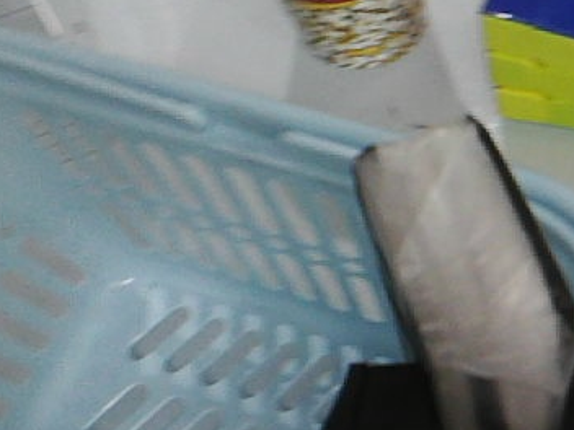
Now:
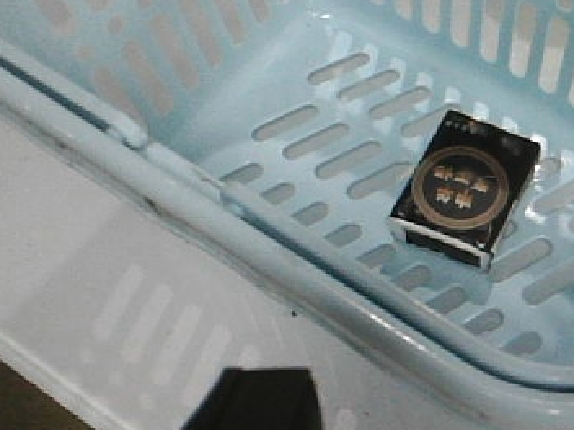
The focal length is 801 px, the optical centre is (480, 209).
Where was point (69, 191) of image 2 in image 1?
out of view
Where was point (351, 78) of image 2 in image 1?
[175, 342]
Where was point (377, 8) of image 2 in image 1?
[181, 262]
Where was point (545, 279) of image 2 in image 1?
out of view
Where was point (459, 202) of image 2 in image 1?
out of view
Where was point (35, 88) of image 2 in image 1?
out of view
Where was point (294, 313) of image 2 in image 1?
out of view
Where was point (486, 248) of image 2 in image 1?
out of view
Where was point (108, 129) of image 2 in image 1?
out of view
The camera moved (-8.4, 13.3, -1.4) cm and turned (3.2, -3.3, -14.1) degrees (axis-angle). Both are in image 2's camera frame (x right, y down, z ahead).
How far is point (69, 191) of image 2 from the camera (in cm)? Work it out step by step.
In image 1: out of view, so can't triangulate
Depth by eye ~ 43.2 cm
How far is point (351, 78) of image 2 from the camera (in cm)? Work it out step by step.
In image 1: (175, 342)
Lens distortion: small
Without the rotation = (175, 342) rotated by (-3.2, 3.3, 14.1) degrees = (196, 313)
Disparity in y = 313 - 78 = 235 px
Pixels from centre = 313 - 209 = 104 px
Depth = (focal length * move down - pixels from centre * move ahead) / disparity = (801 * 13.3 - 104 * (-1.4)) / 235 = (10653.3 - (-145.6)) / 235 = 10798.9 / 235 = 46.0 cm
